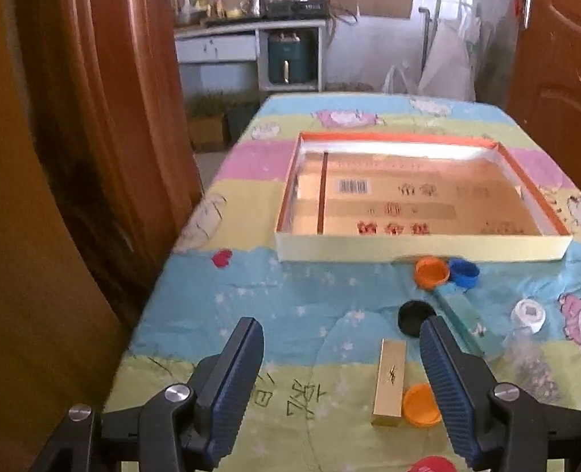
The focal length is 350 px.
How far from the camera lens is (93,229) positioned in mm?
263

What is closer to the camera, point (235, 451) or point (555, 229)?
point (235, 451)

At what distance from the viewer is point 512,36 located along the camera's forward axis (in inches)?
48.47

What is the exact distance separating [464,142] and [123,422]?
514mm

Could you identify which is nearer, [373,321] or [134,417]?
[134,417]

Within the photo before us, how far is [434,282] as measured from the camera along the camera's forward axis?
0.906 ft

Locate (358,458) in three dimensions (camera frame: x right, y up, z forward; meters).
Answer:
(0.038, -0.139, 0.184)

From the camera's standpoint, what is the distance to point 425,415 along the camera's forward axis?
0.195 metres

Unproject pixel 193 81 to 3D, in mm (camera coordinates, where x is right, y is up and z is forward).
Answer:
(-621, 936, 1947)

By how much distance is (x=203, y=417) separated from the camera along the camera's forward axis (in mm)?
72

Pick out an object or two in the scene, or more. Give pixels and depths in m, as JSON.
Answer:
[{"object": "bench", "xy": [290, 325], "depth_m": 0.271}, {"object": "table", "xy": [290, 291], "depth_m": 0.299}, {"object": "gold box", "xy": [391, 382], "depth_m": 0.212}, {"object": "orange cap", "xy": [422, 405], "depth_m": 0.200}]

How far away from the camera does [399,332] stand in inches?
10.07

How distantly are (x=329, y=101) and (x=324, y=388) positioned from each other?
2.029 ft

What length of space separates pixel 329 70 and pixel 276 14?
2.054 feet

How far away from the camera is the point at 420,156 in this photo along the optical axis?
471mm

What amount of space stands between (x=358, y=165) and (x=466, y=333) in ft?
0.909

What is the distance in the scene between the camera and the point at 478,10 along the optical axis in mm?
1646

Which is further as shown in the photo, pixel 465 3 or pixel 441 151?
pixel 465 3
